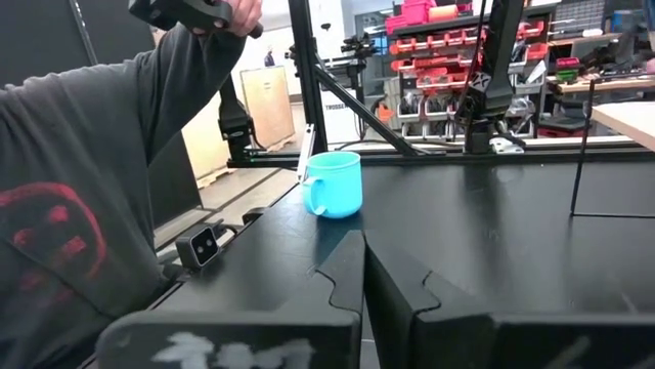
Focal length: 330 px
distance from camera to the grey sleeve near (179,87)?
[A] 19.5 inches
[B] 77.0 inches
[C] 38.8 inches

[A] 19.5 inches

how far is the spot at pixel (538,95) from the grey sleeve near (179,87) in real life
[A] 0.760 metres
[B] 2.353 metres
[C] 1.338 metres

[B] 2.353 metres

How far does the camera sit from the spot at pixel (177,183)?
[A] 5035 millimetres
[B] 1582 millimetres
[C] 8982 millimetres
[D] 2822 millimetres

[D] 2822 millimetres

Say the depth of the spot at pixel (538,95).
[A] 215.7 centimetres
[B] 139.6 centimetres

[A] 215.7 centimetres

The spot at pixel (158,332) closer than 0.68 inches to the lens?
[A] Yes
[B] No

[B] No

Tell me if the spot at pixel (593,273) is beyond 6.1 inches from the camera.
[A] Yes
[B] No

[A] Yes

